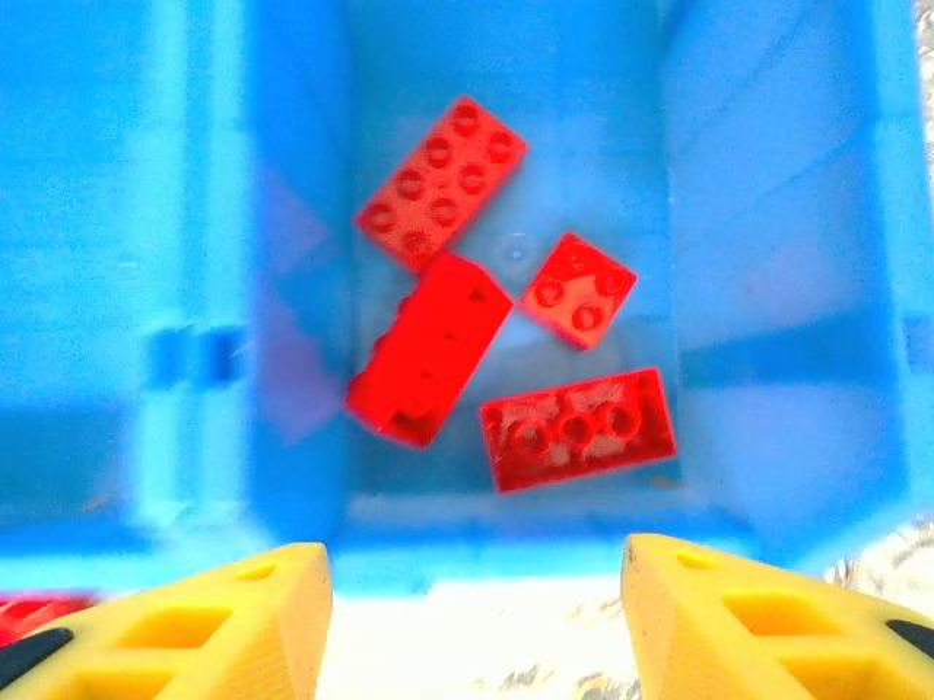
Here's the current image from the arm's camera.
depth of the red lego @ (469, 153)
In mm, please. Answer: 210 mm.
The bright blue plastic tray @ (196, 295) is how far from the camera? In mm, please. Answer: 113 mm.
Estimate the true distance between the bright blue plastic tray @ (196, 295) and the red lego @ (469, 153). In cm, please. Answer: 12.7 cm.
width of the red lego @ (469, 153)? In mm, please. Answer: 32 mm.
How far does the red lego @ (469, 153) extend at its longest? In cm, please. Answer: 6.3 cm.
